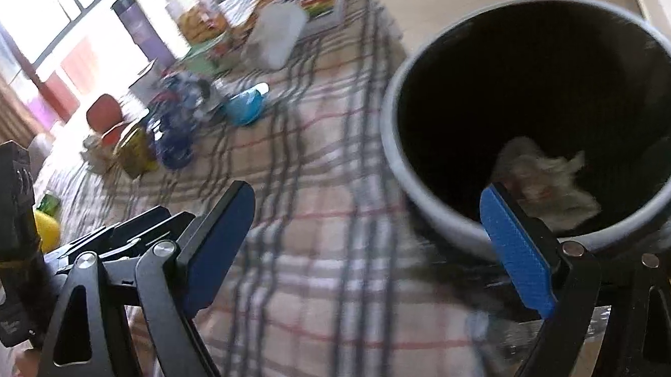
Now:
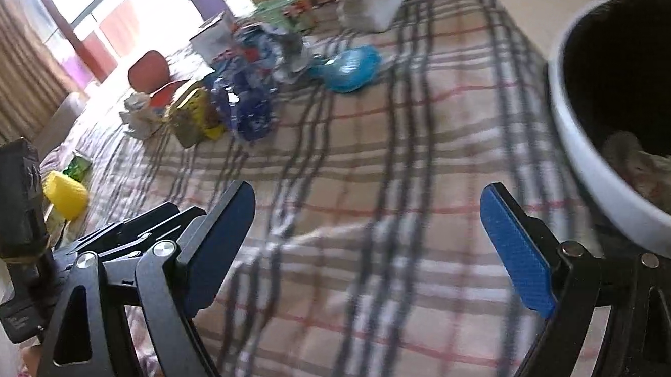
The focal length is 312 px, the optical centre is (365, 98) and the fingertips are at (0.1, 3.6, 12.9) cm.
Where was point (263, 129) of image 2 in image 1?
[185, 160]
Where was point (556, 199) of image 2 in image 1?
[379, 207]
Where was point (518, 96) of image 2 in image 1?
[360, 120]
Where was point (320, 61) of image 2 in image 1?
[229, 100]
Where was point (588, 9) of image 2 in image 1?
[447, 30]
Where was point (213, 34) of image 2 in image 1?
[147, 81]
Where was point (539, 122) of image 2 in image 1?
[375, 141]
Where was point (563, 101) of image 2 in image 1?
[390, 122]
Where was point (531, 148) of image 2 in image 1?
[362, 164]
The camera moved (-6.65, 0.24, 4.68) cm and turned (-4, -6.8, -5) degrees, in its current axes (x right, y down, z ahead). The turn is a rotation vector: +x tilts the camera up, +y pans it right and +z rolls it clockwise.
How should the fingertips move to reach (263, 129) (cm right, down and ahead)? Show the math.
Same point in image 1: (185, 160)
Lens distortion: too large to triangulate
Estimated depth: about 24.1 cm
Right of the camera: about -8.2 cm
Down from the camera: about 2.5 cm
Offset = (right, down, depth) - fingertips = (-8.2, 2.5, 24.1) - (0.1, 3.6, 12.9) = (-8.3, -1.1, 11.2) cm
If I closed now, would that point be between the fingertips? no
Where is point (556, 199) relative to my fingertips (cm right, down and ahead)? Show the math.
Same point in image 1: (379, 207)
Lens distortion: too large to triangulate
Estimated depth: about 12.2 cm
Right of the camera: about 9.1 cm
Down from the camera: about 4.8 cm
Offset = (right, down, depth) - fingertips = (9.1, 4.8, 12.2) - (0.1, 3.6, 12.9) = (9.0, 1.2, -0.7) cm
If I closed now, would that point be between the fingertips? no
